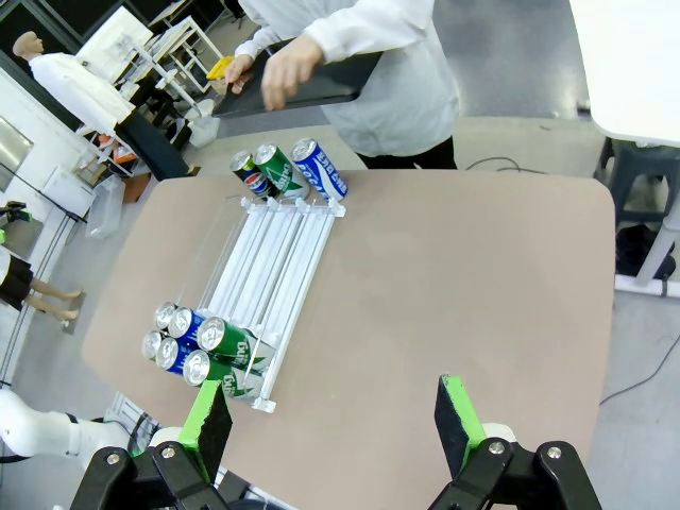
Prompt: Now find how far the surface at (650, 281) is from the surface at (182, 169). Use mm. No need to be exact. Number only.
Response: 2822

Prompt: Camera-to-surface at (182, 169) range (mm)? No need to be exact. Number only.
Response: 2603

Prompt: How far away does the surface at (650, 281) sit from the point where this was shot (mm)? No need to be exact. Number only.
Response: 1021

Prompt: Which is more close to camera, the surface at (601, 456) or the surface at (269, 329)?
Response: surface at (269, 329)

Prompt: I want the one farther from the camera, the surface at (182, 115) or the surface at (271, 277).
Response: surface at (182, 115)

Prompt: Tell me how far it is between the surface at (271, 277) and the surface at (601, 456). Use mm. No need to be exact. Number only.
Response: 1175

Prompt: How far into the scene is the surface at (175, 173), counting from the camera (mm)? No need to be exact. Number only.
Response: 2575

